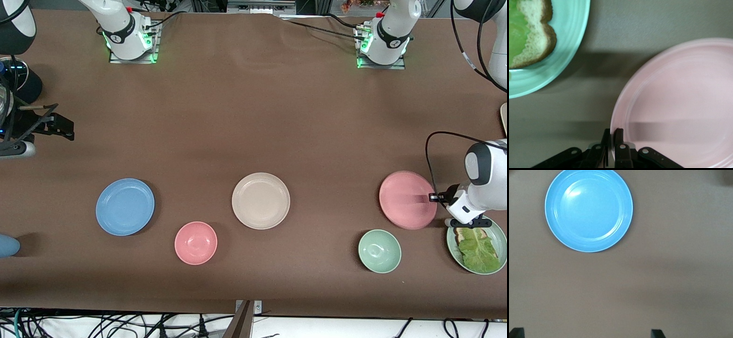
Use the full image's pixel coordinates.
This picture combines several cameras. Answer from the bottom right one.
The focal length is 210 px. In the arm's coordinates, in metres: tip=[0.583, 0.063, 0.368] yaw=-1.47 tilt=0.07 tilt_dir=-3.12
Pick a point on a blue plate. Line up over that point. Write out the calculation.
Blue plate: at (588, 207)
Going straight down, the gripper lands at: (598, 253)
Offset right in the image ~ -0.021 m
Offset up in the image ~ 0.112 m
Image right, in the arm's axes = (cos(yaw), sin(yaw)) = (cos(-1.47), sin(-1.47)) = (0.101, -0.995)
Image up, in the arm's axes = (-sin(yaw), cos(yaw)) = (0.995, 0.101)
Move = offset right * image right + offset up * image up = -0.021 * (0.101, -0.995) + 0.112 * (0.995, 0.101) = (0.109, 0.032) m
Target = tip + move = (0.583, 0.063) + (0.109, 0.032) = (0.692, 0.095) m
Distance to move = sqrt(0.109**2 + 0.032**2) = 0.114 m
Lined up before the move (within 0.02 m)? 0.114 >= 0.02, so no
